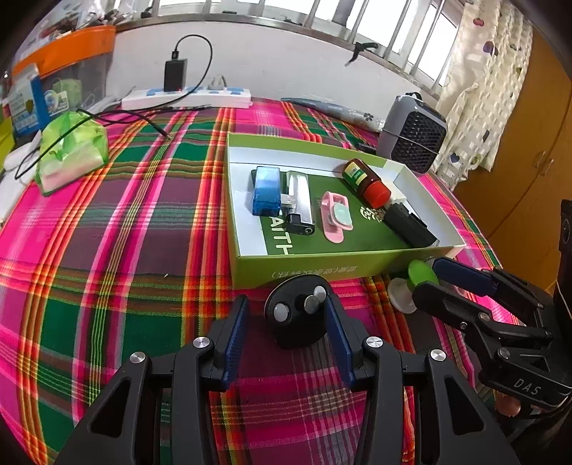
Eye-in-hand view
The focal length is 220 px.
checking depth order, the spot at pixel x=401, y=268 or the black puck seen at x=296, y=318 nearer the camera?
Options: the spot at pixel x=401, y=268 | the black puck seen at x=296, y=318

the black puck seen at x=296, y=318

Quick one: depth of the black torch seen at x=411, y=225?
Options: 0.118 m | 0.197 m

0.197 m

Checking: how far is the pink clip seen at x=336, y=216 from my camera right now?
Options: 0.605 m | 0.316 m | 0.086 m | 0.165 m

0.165 m

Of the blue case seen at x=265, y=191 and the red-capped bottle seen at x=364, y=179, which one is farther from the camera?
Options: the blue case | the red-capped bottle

the red-capped bottle

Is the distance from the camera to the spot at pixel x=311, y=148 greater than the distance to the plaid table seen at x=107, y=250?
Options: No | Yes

Yes

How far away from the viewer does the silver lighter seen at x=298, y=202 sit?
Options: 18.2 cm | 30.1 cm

18.2 cm

